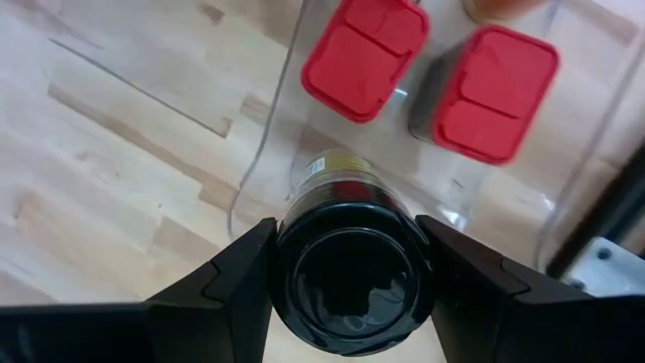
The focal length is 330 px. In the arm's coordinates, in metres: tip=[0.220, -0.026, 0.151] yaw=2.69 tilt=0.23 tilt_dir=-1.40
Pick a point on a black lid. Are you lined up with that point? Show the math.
Black lid: pixel (353, 283)
Where the gripper would land: (352, 236)
Error right in the image ≈ 0.002 m
Error up in the image ≈ -0.004 m
Image right, in the arm's axes = (cos(yaw), sin(yaw)) = (cos(2.69), sin(2.69)) = (-0.900, 0.436)
Image up, in the arm's axes = (-sin(yaw), cos(yaw)) = (-0.436, -0.900)
Move = error right * image right + error up * image up = 0.002 * (-0.900, 0.436) + (-0.004) * (-0.436, -0.900) = (0.000, 0.004) m
New position = tip + move = (0.220, -0.026) + (0.000, 0.004) = (0.220, -0.022) m
Distance to move = sqrt(0.000^2 + 0.004^2) = 0.004 m
Lined up (within 0.02 m)? 0.004 < 0.02, so yes
